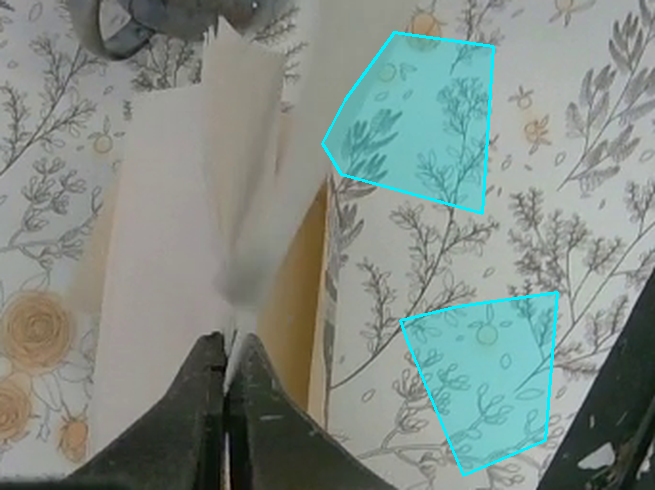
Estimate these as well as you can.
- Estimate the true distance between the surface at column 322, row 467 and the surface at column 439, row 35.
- 12.2 inches
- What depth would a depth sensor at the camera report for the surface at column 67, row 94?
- 14.4 inches
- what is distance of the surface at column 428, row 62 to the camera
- 14.2 inches
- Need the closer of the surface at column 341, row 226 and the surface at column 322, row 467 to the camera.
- the surface at column 322, row 467
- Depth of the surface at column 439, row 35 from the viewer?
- 14.3 inches
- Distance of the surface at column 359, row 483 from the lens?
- 3.2 inches
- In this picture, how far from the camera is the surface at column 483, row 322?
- 13.5 inches
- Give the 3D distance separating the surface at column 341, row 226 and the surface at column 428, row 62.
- 3.5 inches
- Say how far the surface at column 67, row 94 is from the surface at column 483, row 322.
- 9.0 inches
